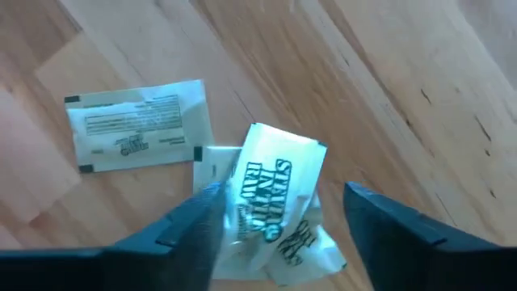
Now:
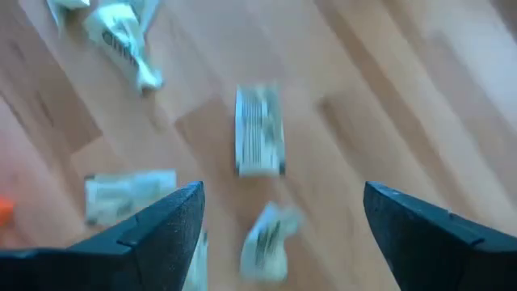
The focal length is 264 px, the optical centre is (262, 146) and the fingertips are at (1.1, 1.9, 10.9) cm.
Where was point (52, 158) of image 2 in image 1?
[11, 76]
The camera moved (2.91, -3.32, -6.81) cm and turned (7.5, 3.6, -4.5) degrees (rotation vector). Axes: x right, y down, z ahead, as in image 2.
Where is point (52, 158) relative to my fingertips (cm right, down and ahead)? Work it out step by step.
Same point in image 1: (11, 76)
Lens distortion: small
With the camera's turn undone = (11, 76) rotated by (-7.5, -3.6, 4.5) degrees = (-9, 88)
Disparity in y = 88 − 158 = -70 px
Pixels from centre = 88 − 146 = -58 px
Depth = (focal length × move down − pixels from centre × move ahead) / disparity = (264 × (-3.32) − (-58) × (-6.81)) / (-70) = (-876.48 − 394.98) / (-70) = -1271.46 / (-70) = 18.2 cm
Right of the camera ≈ -14.7 cm
Down from the camera ≈ 0.8 cm
From the fingertips = (right, down, depth) − fingertips = (-14.7, 0.8, 18.2) − (1.1, 1.9, 10.9) = (-15.8, -1.1, 7.3) cm
If I closed now, would that point be between the fingertips? no
